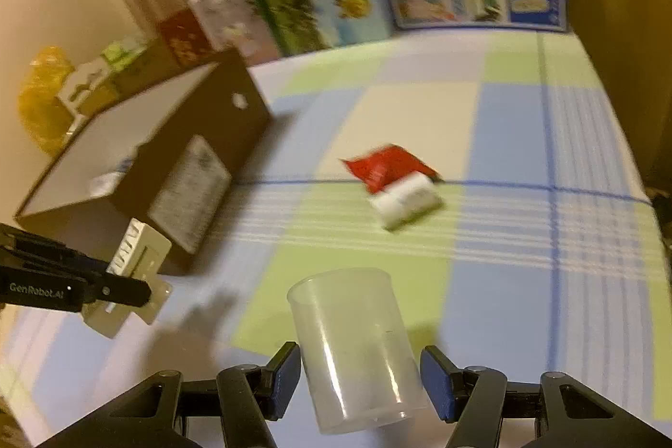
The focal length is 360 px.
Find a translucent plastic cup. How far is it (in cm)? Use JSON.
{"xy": [352, 347], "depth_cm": 13.7}
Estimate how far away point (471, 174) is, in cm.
28.9
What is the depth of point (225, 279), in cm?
30.2
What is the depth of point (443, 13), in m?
0.451
